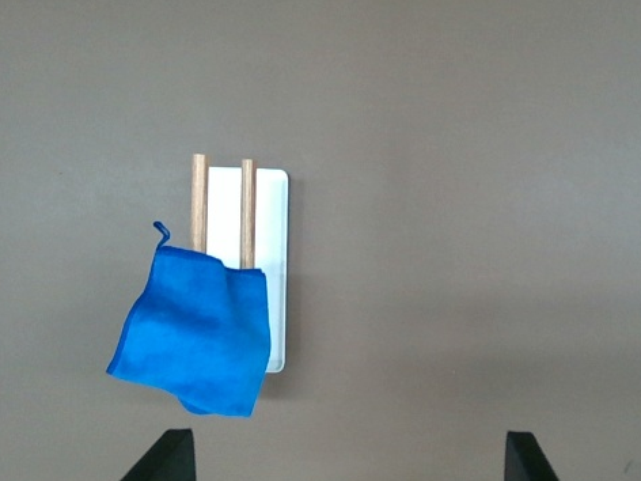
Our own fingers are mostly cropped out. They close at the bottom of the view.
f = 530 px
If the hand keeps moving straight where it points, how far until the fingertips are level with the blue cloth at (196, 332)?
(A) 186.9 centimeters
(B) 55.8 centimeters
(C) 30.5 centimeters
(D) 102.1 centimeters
(C) 30.5 centimeters
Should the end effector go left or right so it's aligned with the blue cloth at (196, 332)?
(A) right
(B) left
(B) left
